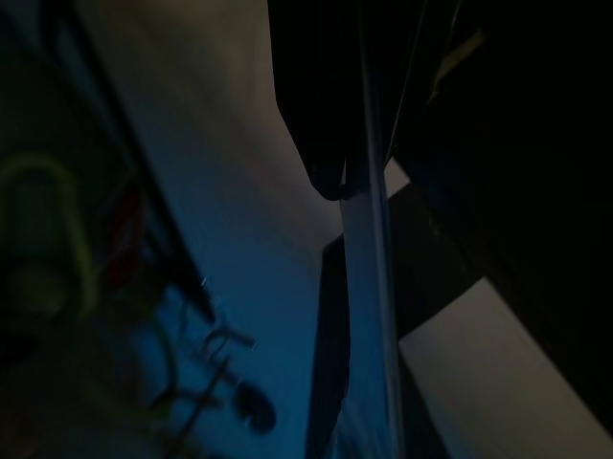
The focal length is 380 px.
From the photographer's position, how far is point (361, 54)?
65 millimetres

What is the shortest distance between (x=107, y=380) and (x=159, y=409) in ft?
0.057

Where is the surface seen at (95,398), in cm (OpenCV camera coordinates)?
(-4.7, 3.6, 8.5)

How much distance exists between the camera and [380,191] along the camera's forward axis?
68mm

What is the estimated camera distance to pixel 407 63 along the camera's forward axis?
0.065m

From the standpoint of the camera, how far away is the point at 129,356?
10.1 cm

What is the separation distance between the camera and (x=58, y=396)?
0.255 ft

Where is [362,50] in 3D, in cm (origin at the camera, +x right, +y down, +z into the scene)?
(1.0, -3.2, 6.5)

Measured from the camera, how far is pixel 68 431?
0.075 metres

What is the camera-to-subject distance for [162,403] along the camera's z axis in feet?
0.336

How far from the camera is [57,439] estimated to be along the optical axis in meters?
0.073

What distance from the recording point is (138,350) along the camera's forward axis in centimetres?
10.5

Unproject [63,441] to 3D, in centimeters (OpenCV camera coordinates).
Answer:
(-4.7, 4.0, 7.4)
